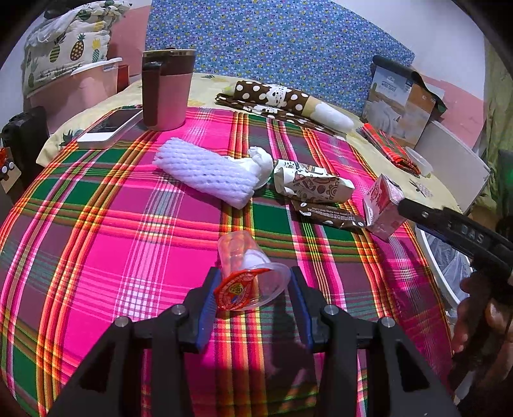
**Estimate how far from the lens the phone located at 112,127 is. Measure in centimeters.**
22.9

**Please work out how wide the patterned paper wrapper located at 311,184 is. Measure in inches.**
1.6

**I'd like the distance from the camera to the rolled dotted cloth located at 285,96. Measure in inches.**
23.2

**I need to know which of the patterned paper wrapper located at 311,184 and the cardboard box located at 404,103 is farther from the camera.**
cardboard box

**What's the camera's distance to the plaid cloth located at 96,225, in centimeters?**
13.6

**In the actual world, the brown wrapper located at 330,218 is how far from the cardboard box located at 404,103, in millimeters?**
1189

